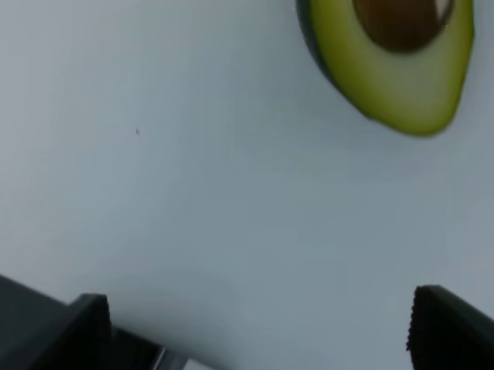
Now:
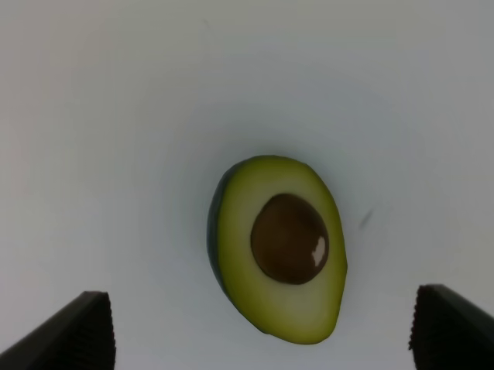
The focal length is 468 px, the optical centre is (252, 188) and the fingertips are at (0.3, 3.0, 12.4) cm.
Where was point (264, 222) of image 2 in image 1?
out of view
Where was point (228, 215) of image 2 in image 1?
out of view
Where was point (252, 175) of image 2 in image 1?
out of view
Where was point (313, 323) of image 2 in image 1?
[428, 108]
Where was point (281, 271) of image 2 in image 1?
[392, 30]
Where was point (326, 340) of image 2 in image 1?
[442, 135]
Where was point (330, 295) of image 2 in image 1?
[452, 72]
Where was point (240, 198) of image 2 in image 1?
out of view
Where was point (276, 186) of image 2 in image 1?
out of view
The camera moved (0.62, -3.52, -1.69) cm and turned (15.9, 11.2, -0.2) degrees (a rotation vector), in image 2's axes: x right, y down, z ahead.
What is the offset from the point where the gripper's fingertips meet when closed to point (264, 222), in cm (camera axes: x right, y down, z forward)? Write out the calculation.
In image 1: out of view, so can't triangulate
Depth by eye: about 19.5 cm
Right of the camera = (x - centre x) * depth / focal length = (264 - 252) * 19.5 / 468 = 0.5 cm
Down from the camera = (y - centre y) * depth / focal length = (222 - 188) * 19.5 / 468 = 1.4 cm
Offset = (right, down, depth) - fingertips = (0.5, 1.4, 19.5) - (0.3, 3.0, 12.4) = (0.2, -1.6, 7.1) cm
Between the fingers? no
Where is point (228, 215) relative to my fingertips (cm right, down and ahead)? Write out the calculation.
In image 1: out of view, so can't triangulate
Depth by eye: about 19.2 cm
Right of the camera = (x - centre x) * depth / focal length = (228 - 252) * 19.2 / 468 = -1.0 cm
Down from the camera = (y - centre y) * depth / focal length = (215 - 188) * 19.2 / 468 = 1.1 cm
Offset = (right, down, depth) - fingertips = (-1.0, 1.1, 19.2) - (0.3, 3.0, 12.4) = (-1.3, -1.9, 6.8) cm
Between the fingers? no
